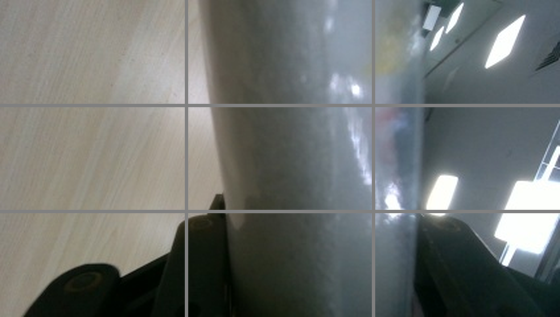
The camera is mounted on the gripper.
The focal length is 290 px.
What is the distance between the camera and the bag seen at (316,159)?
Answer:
About 5.8 cm
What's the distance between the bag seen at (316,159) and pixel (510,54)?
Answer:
About 328.4 cm
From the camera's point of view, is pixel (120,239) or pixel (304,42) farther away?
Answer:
Pixel (120,239)
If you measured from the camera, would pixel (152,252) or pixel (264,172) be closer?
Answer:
Pixel (264,172)
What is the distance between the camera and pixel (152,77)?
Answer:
About 24.4 cm
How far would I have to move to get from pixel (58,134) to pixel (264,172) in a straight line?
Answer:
About 18.0 cm
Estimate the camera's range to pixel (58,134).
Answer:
About 17.9 cm
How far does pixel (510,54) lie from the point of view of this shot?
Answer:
About 249.1 cm
